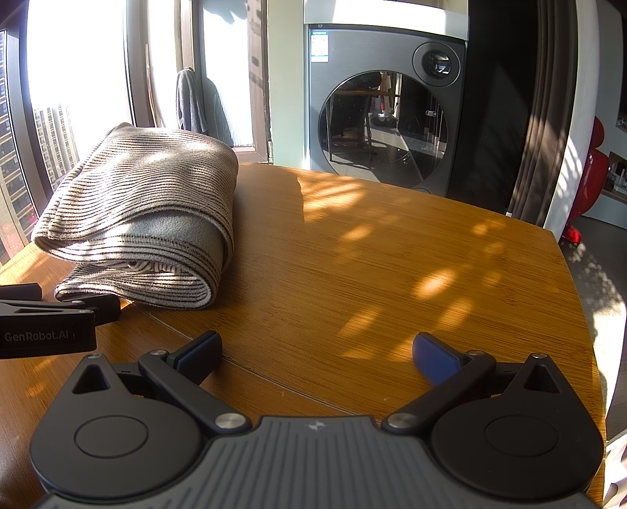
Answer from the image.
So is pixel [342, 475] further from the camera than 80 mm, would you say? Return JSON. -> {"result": false}
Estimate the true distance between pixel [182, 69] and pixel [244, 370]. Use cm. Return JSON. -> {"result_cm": 142}
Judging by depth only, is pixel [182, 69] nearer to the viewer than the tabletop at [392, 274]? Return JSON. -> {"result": false}
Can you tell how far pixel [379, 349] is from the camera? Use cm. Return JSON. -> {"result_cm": 16}
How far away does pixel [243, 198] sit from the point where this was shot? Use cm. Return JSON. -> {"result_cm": 30}
